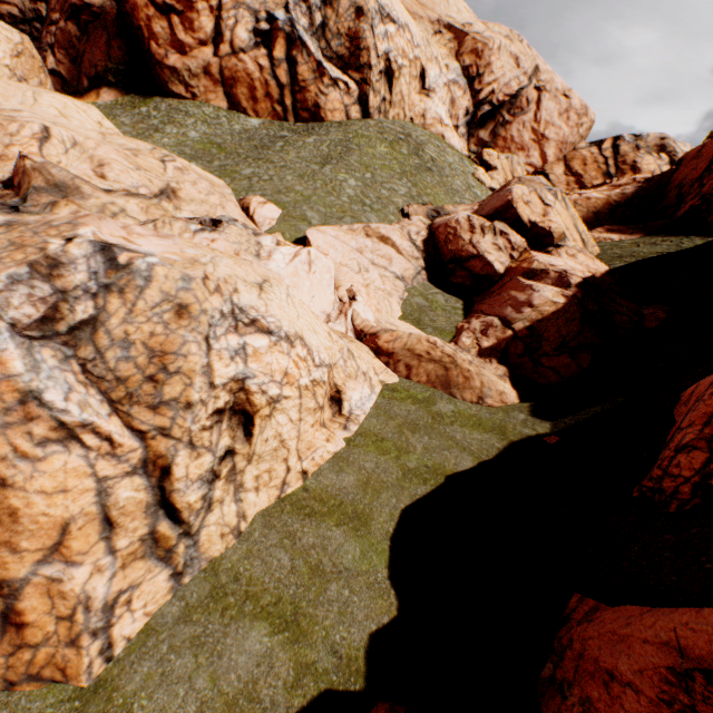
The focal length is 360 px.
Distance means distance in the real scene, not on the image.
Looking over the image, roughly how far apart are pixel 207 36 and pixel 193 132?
36.7ft

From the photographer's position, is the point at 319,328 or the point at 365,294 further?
the point at 365,294

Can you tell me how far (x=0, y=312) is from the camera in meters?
7.28

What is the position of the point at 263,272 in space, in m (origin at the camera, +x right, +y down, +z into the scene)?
(-3.17, -2.87, 12.15)

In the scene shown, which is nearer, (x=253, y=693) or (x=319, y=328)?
(x=253, y=693)

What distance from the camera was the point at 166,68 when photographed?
121 feet

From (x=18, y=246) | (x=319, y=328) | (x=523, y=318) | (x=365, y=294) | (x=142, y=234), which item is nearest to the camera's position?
(x=18, y=246)

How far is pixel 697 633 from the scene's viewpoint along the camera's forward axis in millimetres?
6105

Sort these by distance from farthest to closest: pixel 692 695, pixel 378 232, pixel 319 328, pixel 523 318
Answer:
pixel 378 232 > pixel 523 318 > pixel 319 328 > pixel 692 695

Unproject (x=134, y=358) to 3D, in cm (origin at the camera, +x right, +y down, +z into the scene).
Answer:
(-528, 4, 847)

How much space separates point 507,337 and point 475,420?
596cm

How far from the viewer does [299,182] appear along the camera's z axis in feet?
96.0

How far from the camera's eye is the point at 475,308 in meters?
22.1

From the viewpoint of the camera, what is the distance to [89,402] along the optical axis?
7.97 m

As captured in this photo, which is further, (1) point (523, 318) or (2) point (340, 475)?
(1) point (523, 318)

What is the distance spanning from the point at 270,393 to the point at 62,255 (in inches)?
228

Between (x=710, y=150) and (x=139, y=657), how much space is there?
175ft

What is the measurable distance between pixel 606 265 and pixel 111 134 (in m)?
35.5

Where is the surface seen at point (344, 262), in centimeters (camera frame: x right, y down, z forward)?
(-69, -557, 2109)

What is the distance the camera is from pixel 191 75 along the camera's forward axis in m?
37.0

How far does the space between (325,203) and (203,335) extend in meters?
21.6

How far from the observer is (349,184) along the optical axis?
3042 cm

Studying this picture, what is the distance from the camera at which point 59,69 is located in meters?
39.9
